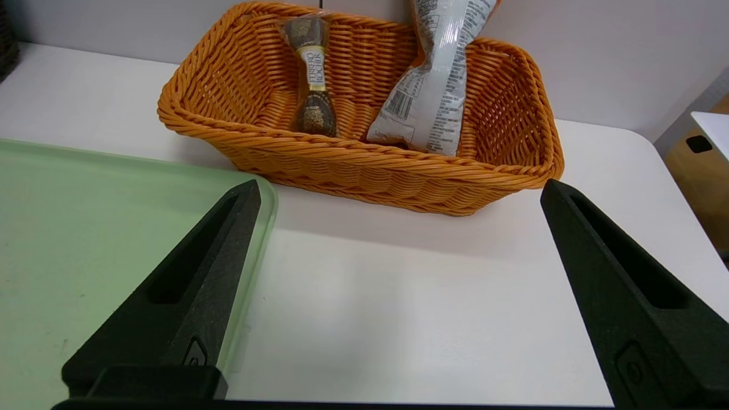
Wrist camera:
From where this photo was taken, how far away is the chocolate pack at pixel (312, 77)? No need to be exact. That's 13 inches.
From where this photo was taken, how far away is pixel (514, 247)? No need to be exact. That's 13 inches.
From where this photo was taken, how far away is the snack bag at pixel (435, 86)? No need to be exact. That's 12 inches.
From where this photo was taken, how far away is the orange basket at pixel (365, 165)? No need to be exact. That's 10 inches.
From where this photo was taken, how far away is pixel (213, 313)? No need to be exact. That's 3 inches.
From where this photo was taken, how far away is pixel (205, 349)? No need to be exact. That's 3 inches.
